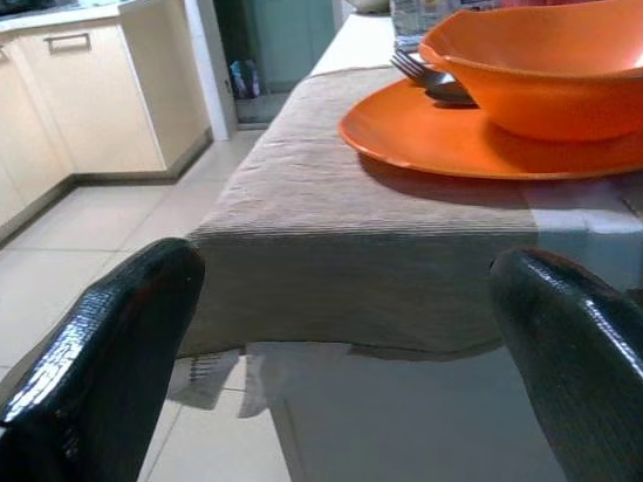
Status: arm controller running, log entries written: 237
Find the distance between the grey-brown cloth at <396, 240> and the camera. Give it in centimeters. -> Roughly 23.8 centimetres.
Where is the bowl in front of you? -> The bowl is on the plate.
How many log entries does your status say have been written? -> 237 log entries.
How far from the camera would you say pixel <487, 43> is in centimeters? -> Roughly 35.4 centimetres.
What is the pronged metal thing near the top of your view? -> A fork.
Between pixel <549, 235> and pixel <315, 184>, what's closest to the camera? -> Pixel <549, 235>.
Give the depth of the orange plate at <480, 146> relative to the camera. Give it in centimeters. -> Roughly 29.6 centimetres.
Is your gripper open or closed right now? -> It's open.
